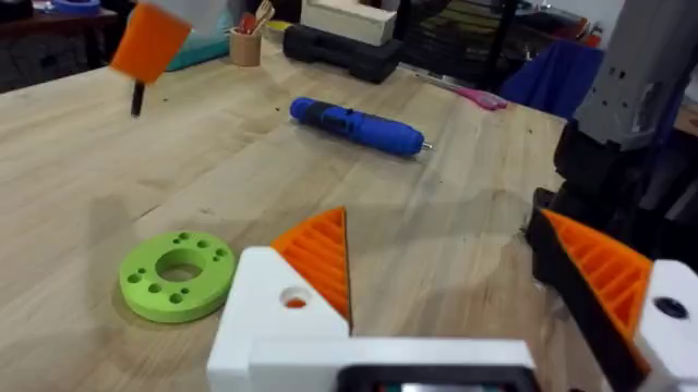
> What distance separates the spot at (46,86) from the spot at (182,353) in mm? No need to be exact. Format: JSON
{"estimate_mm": 500}
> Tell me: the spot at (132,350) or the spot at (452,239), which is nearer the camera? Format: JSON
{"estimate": "spot at (132,350)"}
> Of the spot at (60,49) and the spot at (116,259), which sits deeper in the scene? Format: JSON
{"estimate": "spot at (60,49)"}
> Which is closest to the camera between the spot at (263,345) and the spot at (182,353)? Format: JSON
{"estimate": "spot at (263,345)"}
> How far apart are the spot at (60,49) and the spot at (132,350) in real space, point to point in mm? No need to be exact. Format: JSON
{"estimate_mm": 2245}
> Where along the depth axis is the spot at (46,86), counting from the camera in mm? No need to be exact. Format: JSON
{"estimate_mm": 567}
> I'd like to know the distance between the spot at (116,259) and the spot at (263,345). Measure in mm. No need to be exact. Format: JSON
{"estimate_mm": 312}
